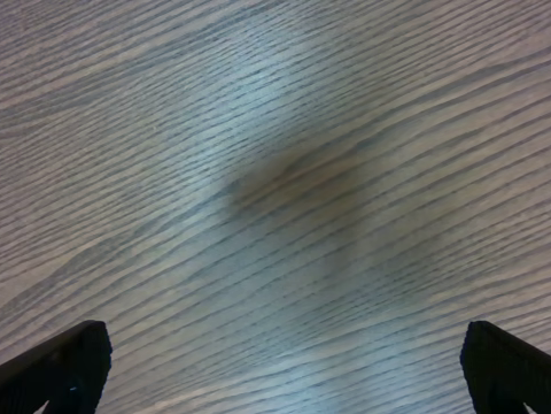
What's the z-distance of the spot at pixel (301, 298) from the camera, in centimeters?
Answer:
Approx. 24.2 cm
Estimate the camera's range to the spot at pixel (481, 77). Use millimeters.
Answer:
Approx. 209 mm
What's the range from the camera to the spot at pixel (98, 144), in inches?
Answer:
Approx. 8.9 in
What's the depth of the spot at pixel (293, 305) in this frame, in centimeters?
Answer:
Approx. 24.3 cm
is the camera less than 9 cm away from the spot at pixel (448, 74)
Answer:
No
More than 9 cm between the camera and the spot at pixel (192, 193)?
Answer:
Yes
